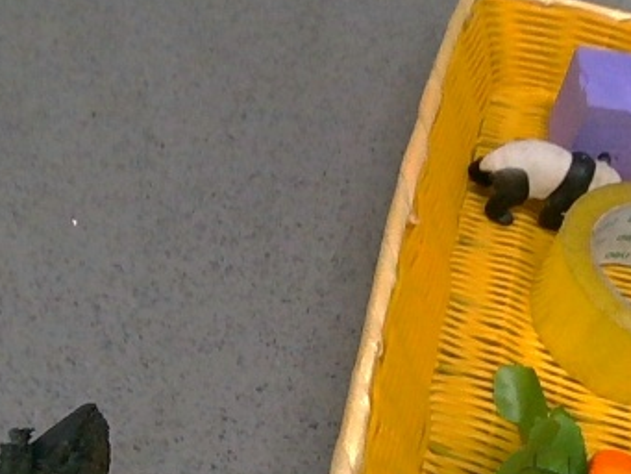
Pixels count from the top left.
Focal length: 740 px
Q: Let me know the depth of the surface at (250, 150). (in m)
A: roughly 0.458 metres
Q: Depth to the surface at (248, 78), please. (in m)
A: roughly 0.506 metres
Q: Quick one: depth of the surface at (261, 465) in m?
A: roughly 0.320 metres
Q: Looking at this photo, is the surface at (124, 411) or the surface at (239, 117) farther from where the picture was taken?
A: the surface at (239, 117)
Q: If I'm looking through this camera, how far away is the surface at (426, 282) in m?
A: roughly 0.354 metres
Q: Estimate how far from the lens the surface at (358, 91) is. (in m)
A: roughly 0.506 metres
Q: what's the real distance the surface at (239, 117) to the surface at (358, 91)
(in m)
A: roughly 0.085 metres
Q: How far apart, point to point, are the surface at (124, 411) and the surface at (248, 78) in m?
A: roughly 0.256 metres
